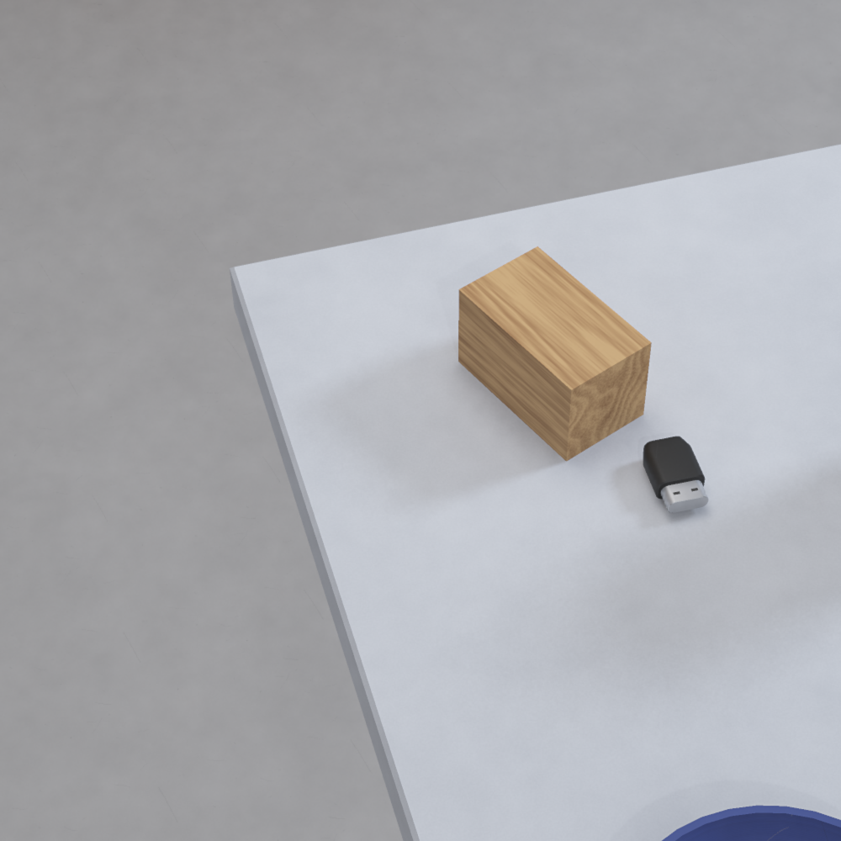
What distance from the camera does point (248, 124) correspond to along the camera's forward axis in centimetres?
238.5

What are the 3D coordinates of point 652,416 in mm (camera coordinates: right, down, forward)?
(102, -2, 870)

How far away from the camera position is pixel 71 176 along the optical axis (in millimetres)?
2324

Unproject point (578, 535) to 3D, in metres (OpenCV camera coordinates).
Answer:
(0.066, 0.048, 0.826)

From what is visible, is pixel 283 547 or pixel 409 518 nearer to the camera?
pixel 409 518

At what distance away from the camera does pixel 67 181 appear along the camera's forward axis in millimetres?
2318

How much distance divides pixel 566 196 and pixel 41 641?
0.821 metres

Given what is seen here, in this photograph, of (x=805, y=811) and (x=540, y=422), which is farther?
(x=540, y=422)

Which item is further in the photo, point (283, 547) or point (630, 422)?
point (283, 547)

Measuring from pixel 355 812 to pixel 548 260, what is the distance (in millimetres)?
981

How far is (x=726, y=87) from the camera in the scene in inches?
95.40

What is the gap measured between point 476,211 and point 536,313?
1.440 meters

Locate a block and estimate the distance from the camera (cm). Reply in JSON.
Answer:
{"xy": [552, 352], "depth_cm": 83.3}

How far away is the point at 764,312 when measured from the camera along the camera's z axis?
0.912 meters

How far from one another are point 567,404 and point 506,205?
147.5 centimetres

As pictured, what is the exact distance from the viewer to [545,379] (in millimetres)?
833

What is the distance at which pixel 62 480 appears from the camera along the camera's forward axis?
2.011m

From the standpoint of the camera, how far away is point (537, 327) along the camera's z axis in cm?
84.3
